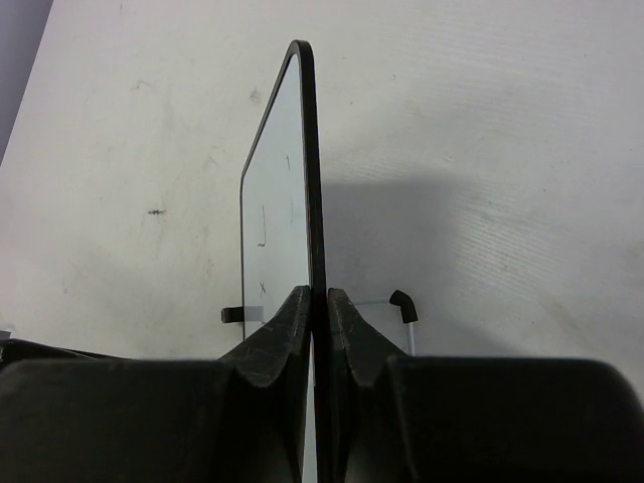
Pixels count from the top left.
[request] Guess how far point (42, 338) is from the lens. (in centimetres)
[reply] About 52 centimetres
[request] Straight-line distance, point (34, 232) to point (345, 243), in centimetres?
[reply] About 49 centimetres
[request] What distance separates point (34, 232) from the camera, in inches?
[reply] About 22 inches
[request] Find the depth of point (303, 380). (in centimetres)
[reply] About 10 centimetres
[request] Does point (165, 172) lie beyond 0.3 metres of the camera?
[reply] Yes
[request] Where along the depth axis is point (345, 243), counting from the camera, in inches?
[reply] About 13 inches
